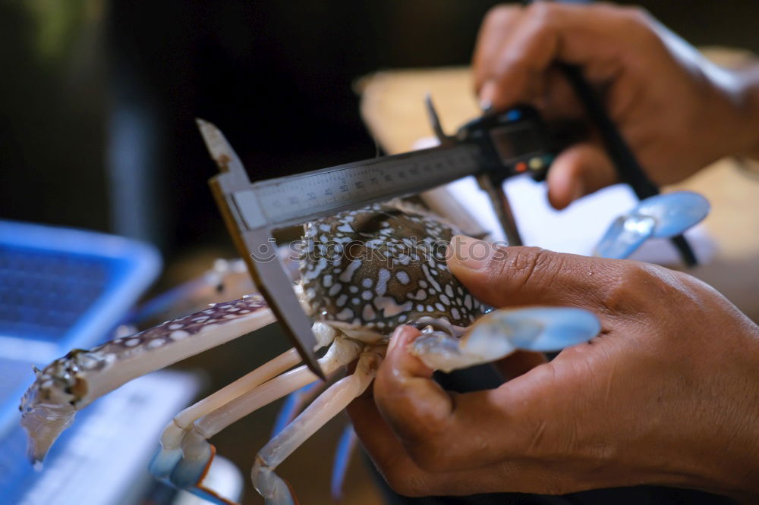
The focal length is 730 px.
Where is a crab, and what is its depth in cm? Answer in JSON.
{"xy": [348, 324], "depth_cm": 29.6}
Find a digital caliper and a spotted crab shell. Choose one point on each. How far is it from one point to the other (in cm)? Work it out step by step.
Digital caliper: pixel (362, 189), depth ≈ 28.4 cm
Spotted crab shell: pixel (382, 270), depth ≈ 30.4 cm
Difference across the image ≈ 3.3 cm
Depth difference = 30.4 - 28.4 = 2.0 cm
Distance = √(difference across the image² + depth difference²) = √(3.3² + 2.0²) = 3.9 cm
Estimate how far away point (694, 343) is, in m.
0.282
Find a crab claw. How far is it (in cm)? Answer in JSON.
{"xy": [506, 336], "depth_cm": 24.3}
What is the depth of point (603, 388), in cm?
27.1
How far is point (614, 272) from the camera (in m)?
0.281
